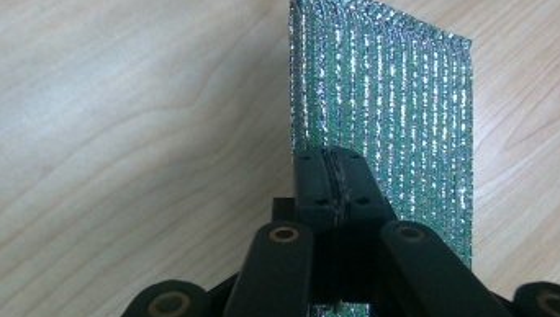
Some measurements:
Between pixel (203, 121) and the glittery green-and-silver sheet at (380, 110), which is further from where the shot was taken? pixel (203, 121)
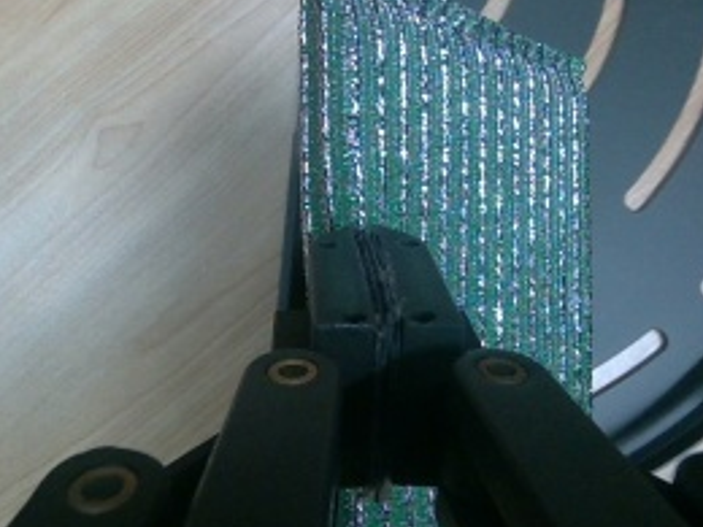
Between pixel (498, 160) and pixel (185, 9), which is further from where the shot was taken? pixel (185, 9)
